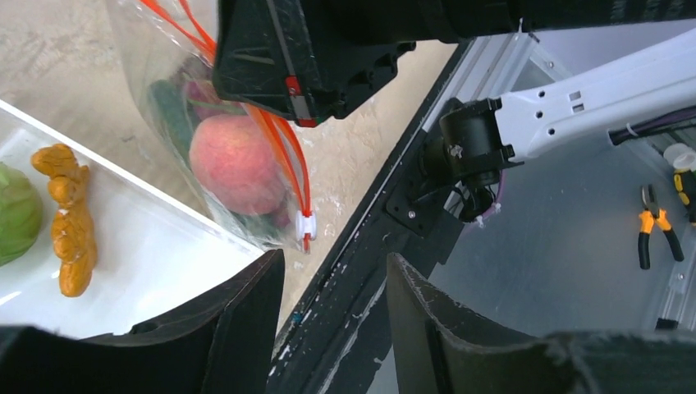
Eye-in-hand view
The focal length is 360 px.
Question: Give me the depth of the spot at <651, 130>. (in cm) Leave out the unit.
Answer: 56.4

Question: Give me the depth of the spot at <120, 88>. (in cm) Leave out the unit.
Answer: 38.5

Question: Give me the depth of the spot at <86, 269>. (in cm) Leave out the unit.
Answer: 31.7

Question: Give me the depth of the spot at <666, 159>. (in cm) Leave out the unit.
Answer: 63.2

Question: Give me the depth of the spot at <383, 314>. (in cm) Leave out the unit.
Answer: 43.6

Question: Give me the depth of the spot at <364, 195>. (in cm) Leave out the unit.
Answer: 45.8

